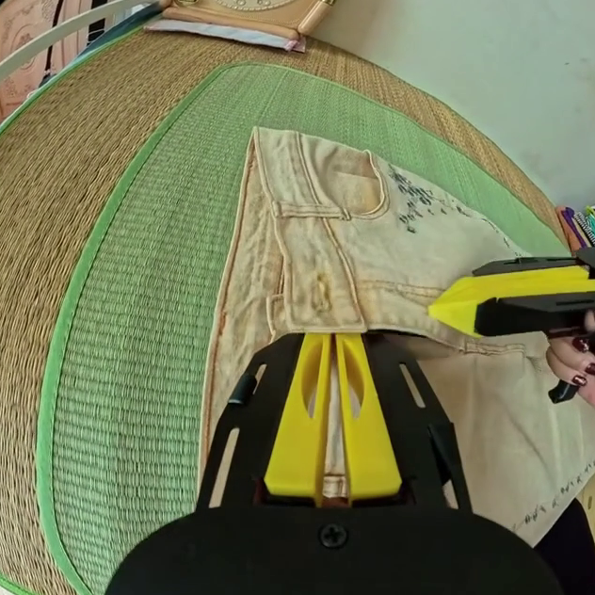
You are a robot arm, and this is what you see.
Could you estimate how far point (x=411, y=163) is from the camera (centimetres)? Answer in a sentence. The depth of point (x=411, y=163) is 40.2 centimetres.
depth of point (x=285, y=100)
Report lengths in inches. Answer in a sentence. The z-distance from the camera to point (x=285, y=100) is 14.3 inches.
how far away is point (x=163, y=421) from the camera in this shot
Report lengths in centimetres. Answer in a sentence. The distance from the camera to point (x=163, y=421) is 16.5 centimetres.
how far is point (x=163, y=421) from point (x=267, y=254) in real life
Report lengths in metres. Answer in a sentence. Taking depth into account, point (x=267, y=254) and point (x=163, y=421) are 0.156 metres apart.
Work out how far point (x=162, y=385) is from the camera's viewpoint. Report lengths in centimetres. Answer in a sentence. Point (x=162, y=385) lies at roughly 17.5 centimetres from the camera.
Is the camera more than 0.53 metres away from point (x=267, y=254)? no
